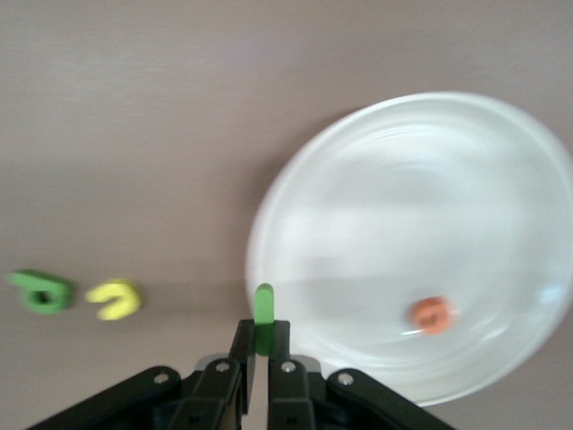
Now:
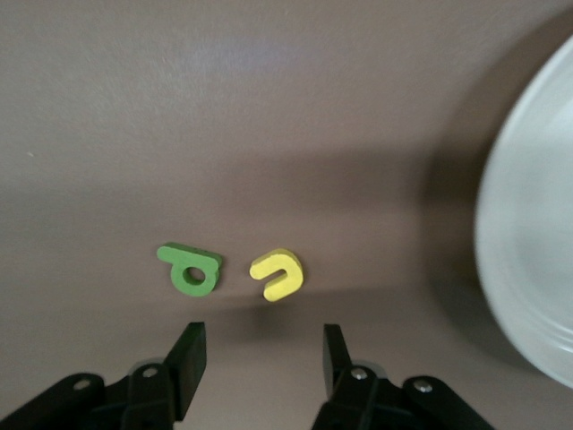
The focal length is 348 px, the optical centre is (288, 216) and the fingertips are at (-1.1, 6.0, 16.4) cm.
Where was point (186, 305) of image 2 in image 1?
[33, 321]
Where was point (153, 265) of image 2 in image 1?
[8, 287]
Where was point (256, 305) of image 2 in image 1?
[96, 323]
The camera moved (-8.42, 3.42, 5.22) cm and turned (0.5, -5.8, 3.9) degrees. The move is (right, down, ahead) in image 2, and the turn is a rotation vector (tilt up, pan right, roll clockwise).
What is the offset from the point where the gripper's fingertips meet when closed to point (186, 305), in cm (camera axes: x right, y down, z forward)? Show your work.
Same point in image 1: (33, 321)
Lens distortion: small
Without the rotation = (33, 321) rotated by (-0.5, 5.8, -3.9) degrees = (90, 332)
Shift in x = 90 - 186 = -96 px
Pixels from centre = 90 - 288 = -198 px
Depth = (focal length · move right - pixels from centre · move ahead) / shift = (348 · (-8.42) - (-198) · 5.22) / (-96) = (-2930.16 - (-1033.56)) / (-96) = -1896.6 / (-96) = 19.8 cm
Right of the camera = (x - centre x) · depth / focal length = (186 - 288) · 19.8 / 348 = -5.8 cm
Down from the camera = (y - centre y) · depth / focal length = (305 - 216) · 19.8 / 348 = 5.1 cm
From the fingertips = (right, down, depth) - fingertips = (-5.8, 5.1, 19.8) - (-1.1, 6.0, 16.4) = (-4.7, -0.9, 3.4) cm
Between the fingers? no
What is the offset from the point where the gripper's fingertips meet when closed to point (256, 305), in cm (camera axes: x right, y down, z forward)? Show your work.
Same point in image 1: (96, 323)
Lens distortion: small
Without the rotation = (96, 323) rotated by (-0.5, 5.8, -3.9) degrees = (146, 332)
Shift in x = 146 - 256 = -110 px
Pixels from centre = 146 - 288 = -142 px
Depth = (focal length · move right - pixels from centre · move ahead) / shift = (348 · (-8.42) - (-142) · 5.22) / (-110) = (-2930.16 - (-741.24)) / (-110) = -2188.92 / (-110) = 19.9 cm
Right of the camera = (x - centre x) · depth / focal length = (256 - 288) · 19.9 / 348 = -1.8 cm
Down from the camera = (y - centre y) · depth / focal length = (305 - 216) · 19.9 / 348 = 5.1 cm
From the fingertips = (right, down, depth) - fingertips = (-1.8, 5.1, 19.9) - (-1.1, 6.0, 16.4) = (-0.7, -0.9, 3.5) cm
Between the fingers? no
